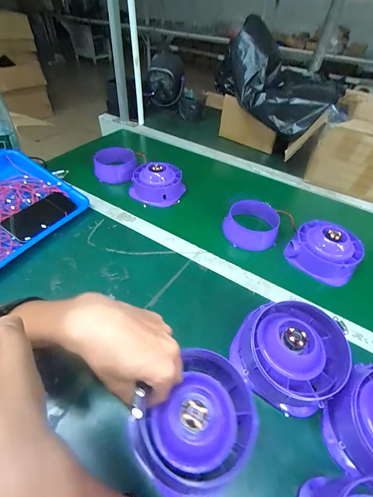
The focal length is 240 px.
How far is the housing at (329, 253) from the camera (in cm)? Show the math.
Opposite edges: (295, 233), (355, 269)
Real size: about 14.8 cm
Size in pixels = sqrt((355 - 295)^2 + (269 - 233)^2) = 70 px
Depth = focal length * real size / size in pixels = 240 * 14.8 / 70 = 50.7 cm
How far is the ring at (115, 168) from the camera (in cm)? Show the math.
Opposite edges: (93, 165), (137, 165)
Real size: about 13.0 cm
Size in pixels = 137 - 93 = 44 px
Depth = focal length * real size / size in pixels = 240 * 13.0 / 44 = 70.9 cm
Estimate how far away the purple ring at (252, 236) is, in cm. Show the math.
Opposite edges: (221, 226), (279, 226)
Real size: about 13.5 cm
Size in pixels = 279 - 221 = 58 px
Depth = focal length * real size / size in pixels = 240 * 13.5 / 58 = 55.9 cm
